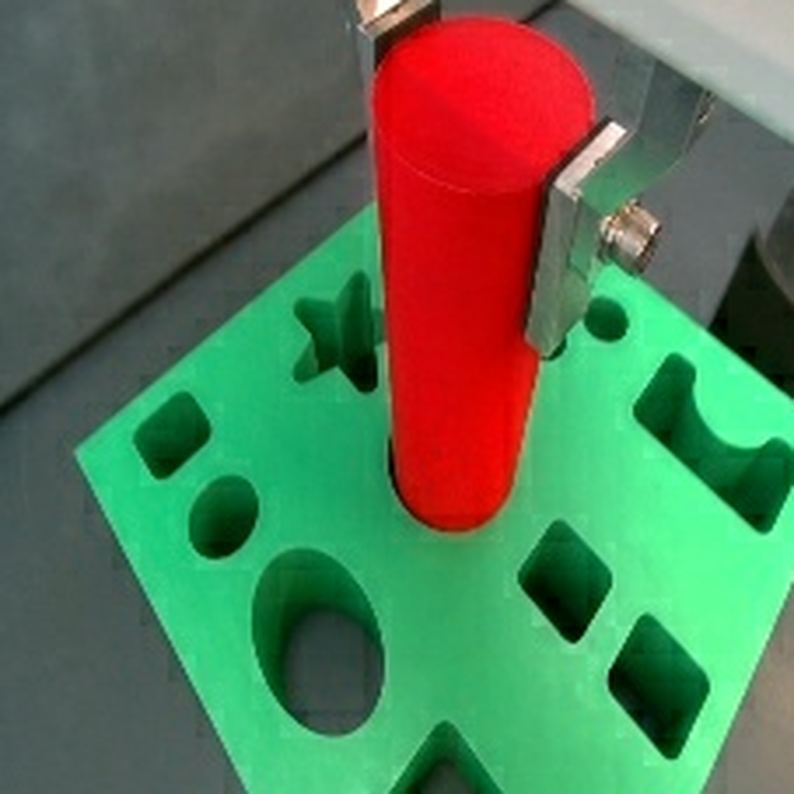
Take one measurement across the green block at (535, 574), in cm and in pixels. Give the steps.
Real size: about 25.1 cm
Endpoints: (138, 402), (754, 669)
Apparent size = sqrt((754 - 138)^2 + (669 - 402)^2) = 671 px
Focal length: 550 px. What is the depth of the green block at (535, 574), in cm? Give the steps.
Distance from the camera = focal length * real size / apparent size = 550 * 25.1 / 671 = 20.6 cm
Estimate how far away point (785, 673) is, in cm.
23.2
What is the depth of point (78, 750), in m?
0.216
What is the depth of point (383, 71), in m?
0.125
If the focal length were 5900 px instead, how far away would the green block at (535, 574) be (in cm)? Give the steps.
Distance from the camera = focal length * real size / apparent size = 5900 * 25.1 / 671 = 220.7 cm
